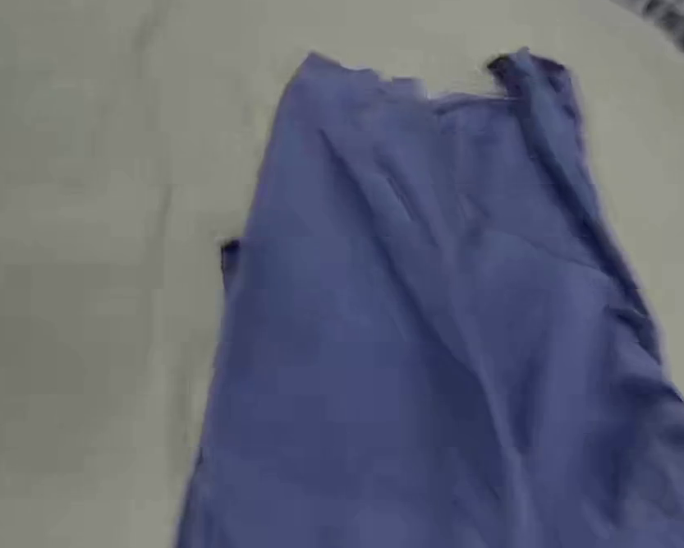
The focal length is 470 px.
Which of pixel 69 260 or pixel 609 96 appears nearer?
pixel 69 260

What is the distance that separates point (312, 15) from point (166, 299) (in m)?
0.302

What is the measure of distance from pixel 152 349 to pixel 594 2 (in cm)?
116.8

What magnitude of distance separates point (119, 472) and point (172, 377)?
0.045 meters

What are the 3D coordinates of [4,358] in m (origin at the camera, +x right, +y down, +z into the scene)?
(-0.141, 0.030, 0.160)

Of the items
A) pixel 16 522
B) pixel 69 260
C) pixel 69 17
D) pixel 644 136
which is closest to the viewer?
pixel 16 522

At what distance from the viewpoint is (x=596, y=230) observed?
0.983 ft

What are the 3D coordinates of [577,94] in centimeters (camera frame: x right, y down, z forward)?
(26.5, -21.4, 47.3)

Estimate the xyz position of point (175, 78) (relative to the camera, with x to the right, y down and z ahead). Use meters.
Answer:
(-0.107, -0.130, 0.279)

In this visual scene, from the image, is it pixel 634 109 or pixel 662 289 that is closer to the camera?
pixel 662 289

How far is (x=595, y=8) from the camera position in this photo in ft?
2.730

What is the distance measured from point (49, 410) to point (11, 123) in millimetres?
179

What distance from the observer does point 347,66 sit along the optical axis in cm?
34.0

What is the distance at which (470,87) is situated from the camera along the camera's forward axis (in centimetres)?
38.5

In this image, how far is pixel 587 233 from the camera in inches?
11.81

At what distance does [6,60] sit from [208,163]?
0.601 ft

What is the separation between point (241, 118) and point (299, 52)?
0.100m

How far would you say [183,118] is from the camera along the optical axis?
0.262 metres

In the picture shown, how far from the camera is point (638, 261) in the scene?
333 millimetres

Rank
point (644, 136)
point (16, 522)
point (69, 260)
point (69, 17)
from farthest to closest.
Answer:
point (644, 136) → point (69, 17) → point (69, 260) → point (16, 522)

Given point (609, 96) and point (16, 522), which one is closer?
point (16, 522)

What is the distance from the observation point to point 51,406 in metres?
0.157

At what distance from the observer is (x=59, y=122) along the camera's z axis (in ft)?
0.770
